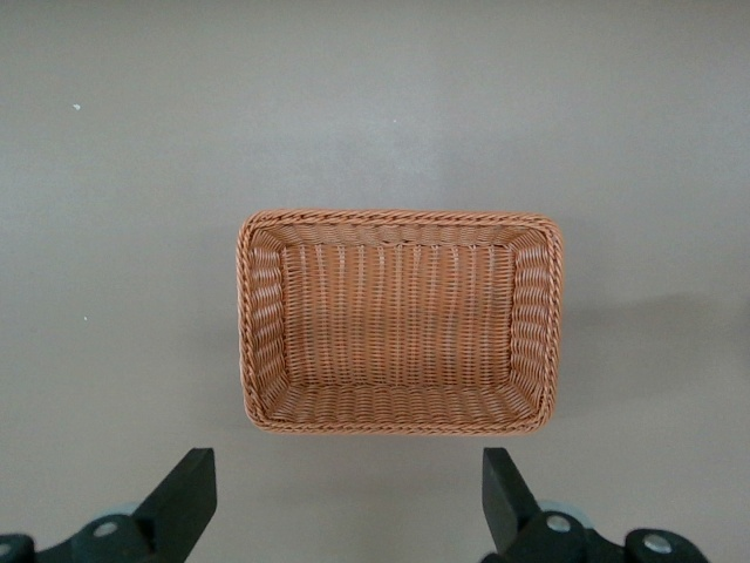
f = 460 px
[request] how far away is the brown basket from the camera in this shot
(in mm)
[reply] 544 mm.
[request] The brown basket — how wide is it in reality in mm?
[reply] Approximately 238 mm.
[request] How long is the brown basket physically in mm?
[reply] Estimated 344 mm.
